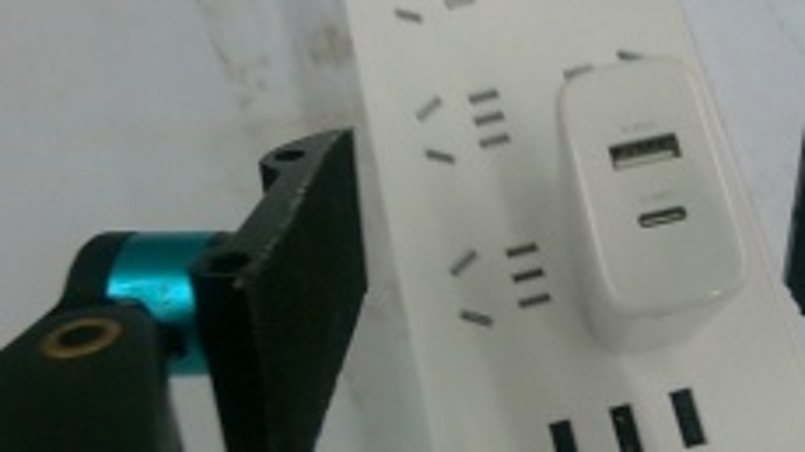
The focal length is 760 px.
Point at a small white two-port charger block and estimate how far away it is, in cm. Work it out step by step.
Position in the image: (649, 201)
Endpoints: (577, 215), (722, 191)
Size in pixels = √((722 - 577)² + (215 - 191)²) = 147 px
Actual size ≈ 2.5 cm
Depth = focal length × actual size / size in pixels = 760 × 2.5 / 147 = 12.9 cm
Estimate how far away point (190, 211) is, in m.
0.22
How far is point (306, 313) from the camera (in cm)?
9.2
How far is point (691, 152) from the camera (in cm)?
13.2
